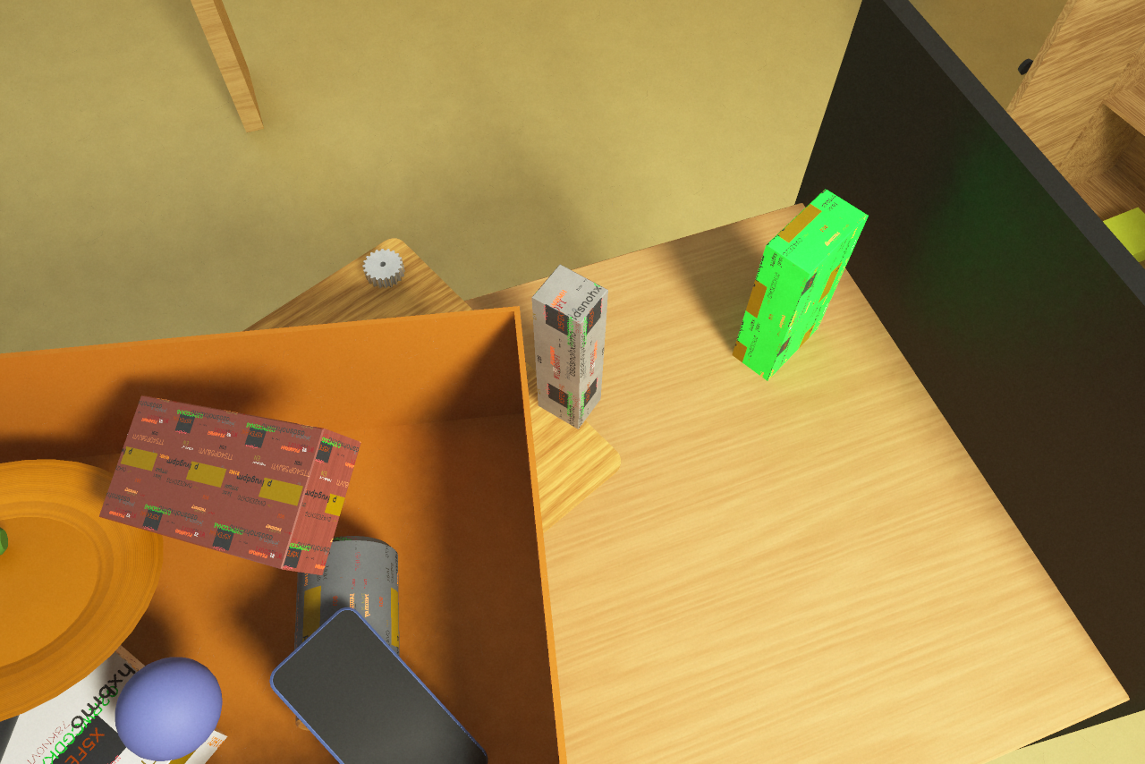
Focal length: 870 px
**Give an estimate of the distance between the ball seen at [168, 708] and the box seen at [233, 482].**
0.153 metres

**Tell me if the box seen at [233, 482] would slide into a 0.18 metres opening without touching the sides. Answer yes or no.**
yes

